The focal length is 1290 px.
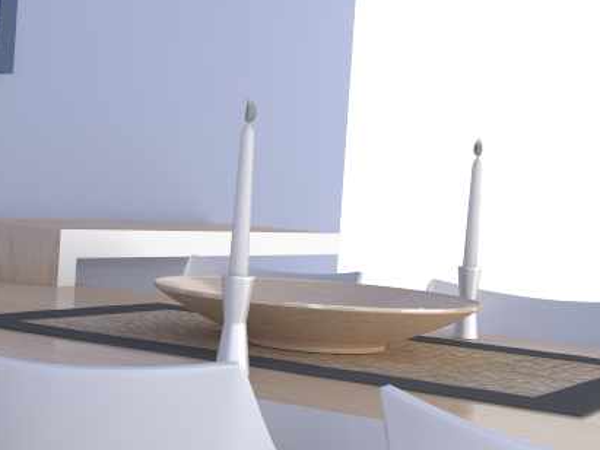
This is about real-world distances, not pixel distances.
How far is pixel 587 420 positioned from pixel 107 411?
573mm

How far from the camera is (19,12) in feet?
10.5

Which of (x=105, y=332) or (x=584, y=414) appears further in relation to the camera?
(x=105, y=332)

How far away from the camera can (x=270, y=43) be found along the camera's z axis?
14.1ft

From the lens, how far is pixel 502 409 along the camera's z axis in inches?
58.8

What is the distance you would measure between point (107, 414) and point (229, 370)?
12 centimetres

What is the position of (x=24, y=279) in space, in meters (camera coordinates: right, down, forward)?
(-0.59, 0.12, 2.74)

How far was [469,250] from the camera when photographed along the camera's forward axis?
225cm

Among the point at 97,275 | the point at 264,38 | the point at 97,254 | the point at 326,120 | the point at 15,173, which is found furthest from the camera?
the point at 326,120

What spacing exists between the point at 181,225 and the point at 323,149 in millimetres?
1254

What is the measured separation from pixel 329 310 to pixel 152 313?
62 centimetres

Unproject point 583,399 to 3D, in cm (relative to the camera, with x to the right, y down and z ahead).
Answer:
(34, 21, 160)

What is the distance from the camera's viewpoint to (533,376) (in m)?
1.80

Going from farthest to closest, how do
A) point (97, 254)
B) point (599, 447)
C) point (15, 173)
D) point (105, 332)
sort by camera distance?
1. point (15, 173)
2. point (97, 254)
3. point (105, 332)
4. point (599, 447)

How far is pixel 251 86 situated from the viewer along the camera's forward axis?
4.21 m

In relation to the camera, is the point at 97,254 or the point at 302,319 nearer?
the point at 302,319

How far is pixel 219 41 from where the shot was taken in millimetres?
4022

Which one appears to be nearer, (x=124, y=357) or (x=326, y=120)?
(x=124, y=357)

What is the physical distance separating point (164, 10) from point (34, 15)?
1.89ft

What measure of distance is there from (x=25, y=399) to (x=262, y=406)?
0.31 metres

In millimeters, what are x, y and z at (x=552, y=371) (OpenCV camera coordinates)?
(353, 207, 1866)

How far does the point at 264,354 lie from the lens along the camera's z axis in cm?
182

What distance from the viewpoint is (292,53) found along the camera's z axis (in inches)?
174
